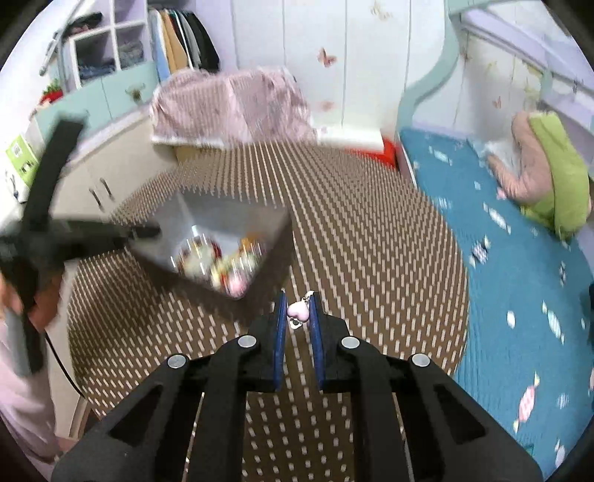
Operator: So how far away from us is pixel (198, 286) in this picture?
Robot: ~160 mm
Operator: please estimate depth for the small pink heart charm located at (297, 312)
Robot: ~124 mm
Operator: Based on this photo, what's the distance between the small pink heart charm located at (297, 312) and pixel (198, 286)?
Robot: ~83 mm
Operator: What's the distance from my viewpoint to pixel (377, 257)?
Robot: ~237 mm
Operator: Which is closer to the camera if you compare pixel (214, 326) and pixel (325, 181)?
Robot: Pixel (214, 326)
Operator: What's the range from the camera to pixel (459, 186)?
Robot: ~829 mm
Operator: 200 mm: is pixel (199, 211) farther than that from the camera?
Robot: Yes
